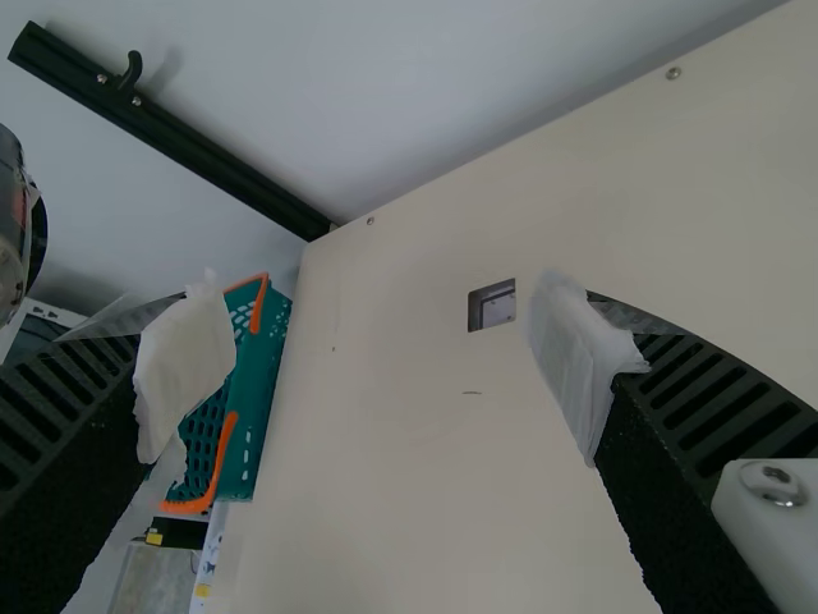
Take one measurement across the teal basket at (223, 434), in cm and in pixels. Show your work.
Physical span ~ 38.4 cm
Edge pixels: (205, 511), (255, 277)
Span in pixels = sqrt((255 - 205)**2 + (511 - 277)**2) = 239 px
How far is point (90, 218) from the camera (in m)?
0.932
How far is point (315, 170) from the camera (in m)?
0.795
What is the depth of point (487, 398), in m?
0.508
